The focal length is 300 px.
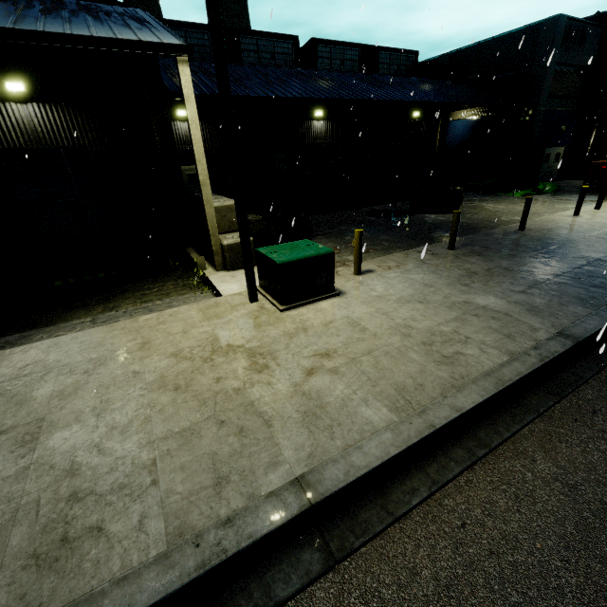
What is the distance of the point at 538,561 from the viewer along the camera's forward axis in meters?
2.60

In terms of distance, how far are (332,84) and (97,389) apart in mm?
19813

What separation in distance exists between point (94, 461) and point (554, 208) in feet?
67.2

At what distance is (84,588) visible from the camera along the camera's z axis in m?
2.39

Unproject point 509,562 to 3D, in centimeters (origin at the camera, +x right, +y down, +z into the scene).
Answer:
(177, 223, 261)

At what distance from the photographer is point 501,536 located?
279 centimetres

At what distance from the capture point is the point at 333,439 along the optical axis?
351cm

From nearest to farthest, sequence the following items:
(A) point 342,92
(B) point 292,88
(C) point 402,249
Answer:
1. (C) point 402,249
2. (B) point 292,88
3. (A) point 342,92

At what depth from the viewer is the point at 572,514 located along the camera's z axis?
2918 millimetres

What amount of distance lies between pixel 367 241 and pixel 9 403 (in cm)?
1062

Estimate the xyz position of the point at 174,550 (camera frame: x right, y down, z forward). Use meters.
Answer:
(-1.10, 2.09, 2.57)

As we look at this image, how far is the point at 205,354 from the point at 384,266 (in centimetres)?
564

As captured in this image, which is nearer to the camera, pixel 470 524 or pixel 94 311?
pixel 470 524

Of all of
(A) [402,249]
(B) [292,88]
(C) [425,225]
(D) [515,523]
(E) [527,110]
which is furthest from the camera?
(E) [527,110]

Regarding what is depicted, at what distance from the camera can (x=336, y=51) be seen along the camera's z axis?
23500mm

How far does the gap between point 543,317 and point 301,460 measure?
5330mm

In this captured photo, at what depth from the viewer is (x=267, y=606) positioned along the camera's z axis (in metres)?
2.38

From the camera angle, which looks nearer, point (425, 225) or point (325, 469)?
point (325, 469)

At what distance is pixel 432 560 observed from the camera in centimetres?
265

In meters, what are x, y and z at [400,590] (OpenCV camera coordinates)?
(0.80, 2.35, 2.48)

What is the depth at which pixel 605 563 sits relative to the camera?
101 inches

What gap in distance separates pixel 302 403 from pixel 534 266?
25.0ft

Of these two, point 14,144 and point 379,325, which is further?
point 14,144
